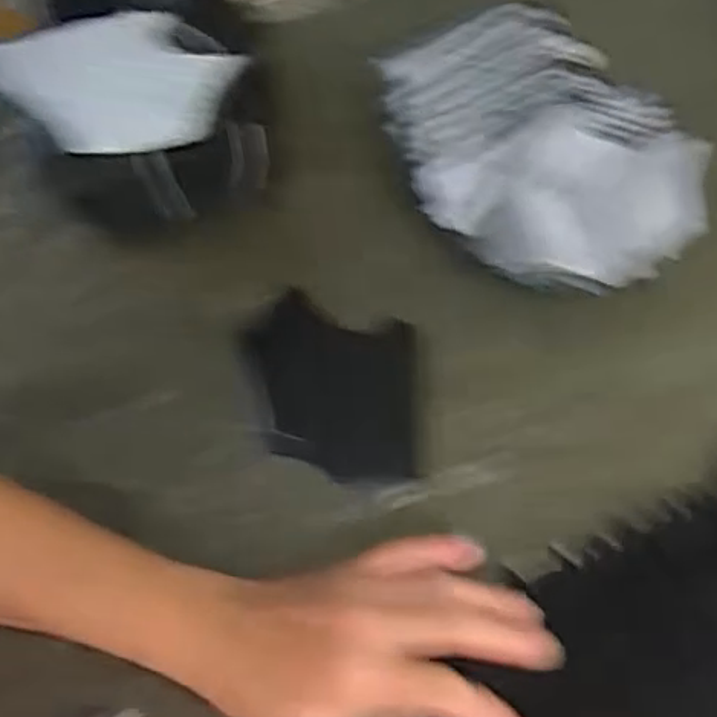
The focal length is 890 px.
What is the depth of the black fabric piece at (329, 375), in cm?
51.0
